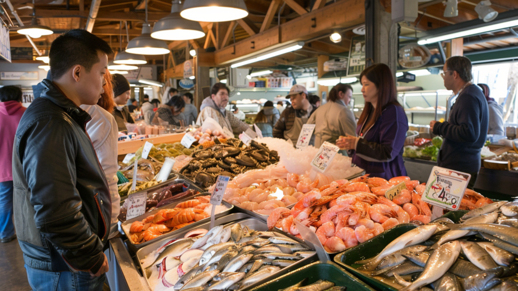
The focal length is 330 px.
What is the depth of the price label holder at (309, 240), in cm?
154.8
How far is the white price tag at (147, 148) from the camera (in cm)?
351.2
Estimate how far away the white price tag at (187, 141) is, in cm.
464.8
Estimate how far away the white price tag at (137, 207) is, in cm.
237.3
